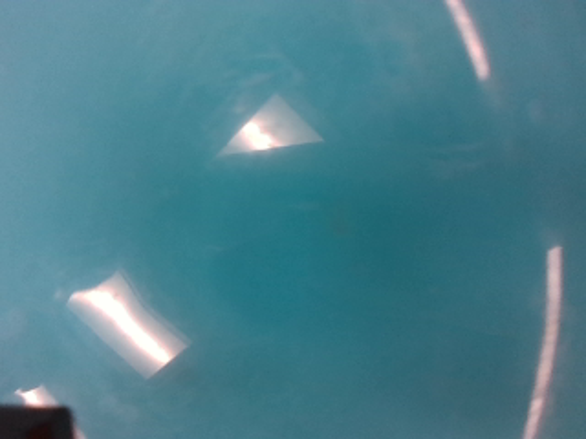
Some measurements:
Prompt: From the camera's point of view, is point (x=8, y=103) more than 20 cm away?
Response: No

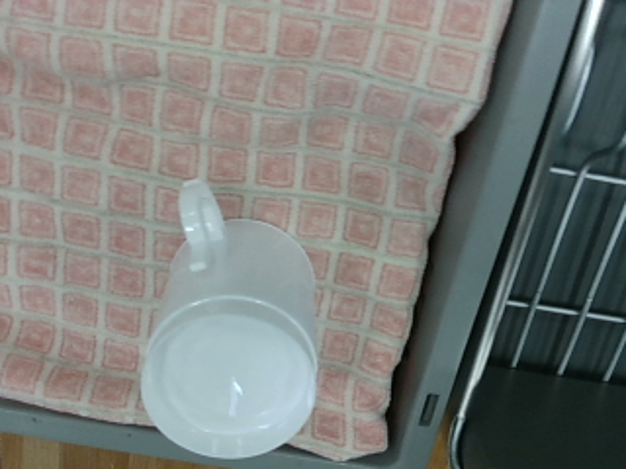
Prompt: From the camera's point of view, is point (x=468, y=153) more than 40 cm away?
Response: No

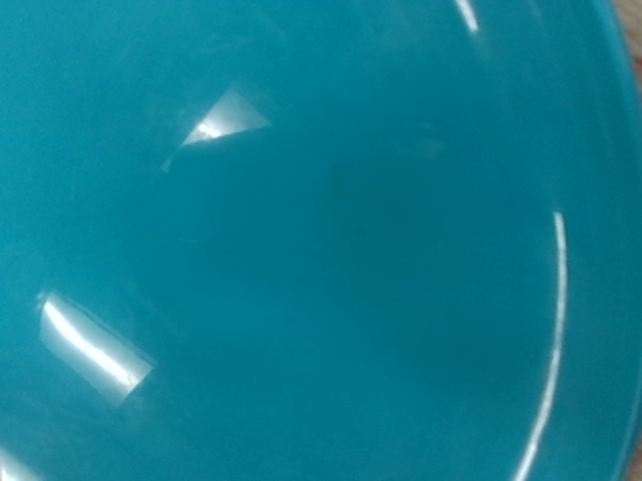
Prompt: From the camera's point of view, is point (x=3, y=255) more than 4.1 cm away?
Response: Yes

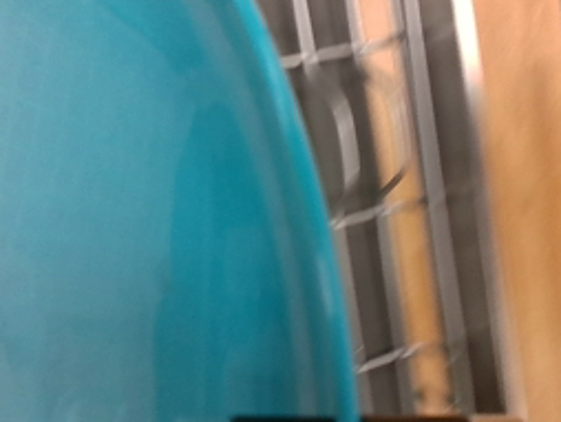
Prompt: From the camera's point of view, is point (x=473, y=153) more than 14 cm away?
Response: Yes

